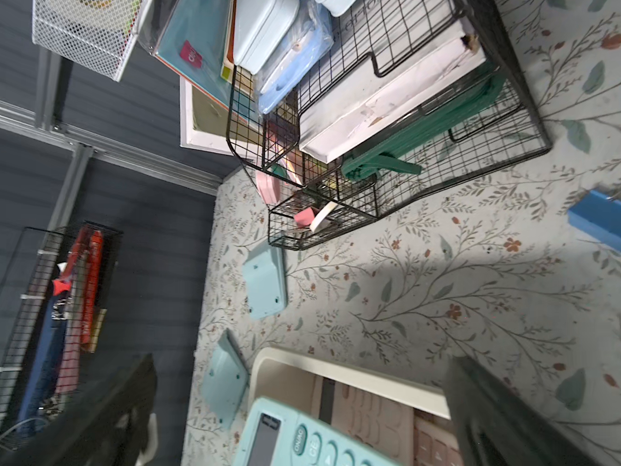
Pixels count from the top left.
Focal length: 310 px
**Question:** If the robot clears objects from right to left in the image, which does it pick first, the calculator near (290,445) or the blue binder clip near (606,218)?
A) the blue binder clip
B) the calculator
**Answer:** A

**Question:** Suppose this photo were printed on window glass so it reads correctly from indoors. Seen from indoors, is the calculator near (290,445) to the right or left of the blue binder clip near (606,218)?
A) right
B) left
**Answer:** B

